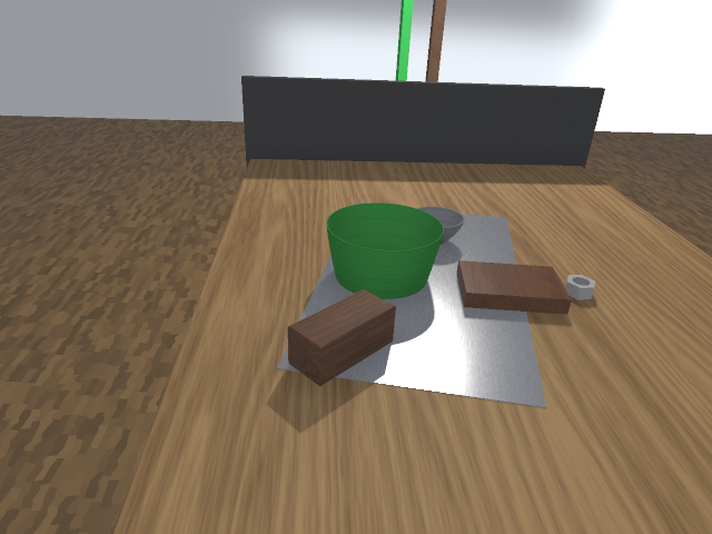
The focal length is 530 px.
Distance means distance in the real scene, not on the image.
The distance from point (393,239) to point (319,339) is 13.3 inches.
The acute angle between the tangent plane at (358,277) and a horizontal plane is 79°.
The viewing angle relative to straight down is 62°.
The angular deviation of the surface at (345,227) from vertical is 10°.
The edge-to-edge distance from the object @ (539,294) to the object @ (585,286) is 0.5 inches.
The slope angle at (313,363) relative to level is 90°.
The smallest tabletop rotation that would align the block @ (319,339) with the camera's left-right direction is 46°.
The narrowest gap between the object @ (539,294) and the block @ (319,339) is 5.4 inches.
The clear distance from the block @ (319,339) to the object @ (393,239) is 2.2 inches.
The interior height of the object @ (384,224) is 3.1 inches.
